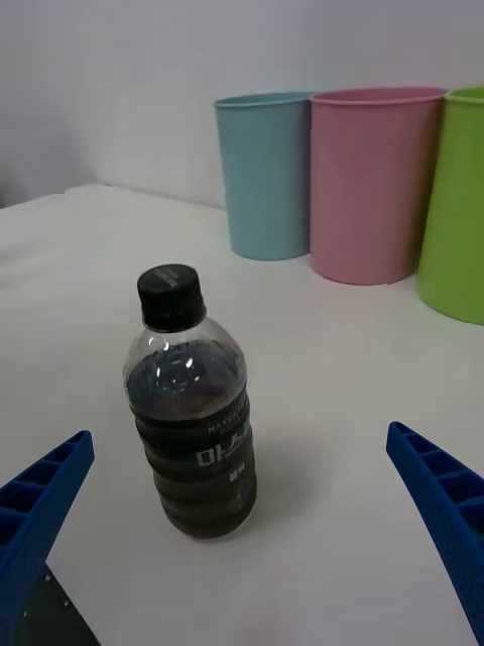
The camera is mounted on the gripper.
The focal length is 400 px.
the bottle real width: 6.5 cm.
depth to the bottle: 20.0 cm.
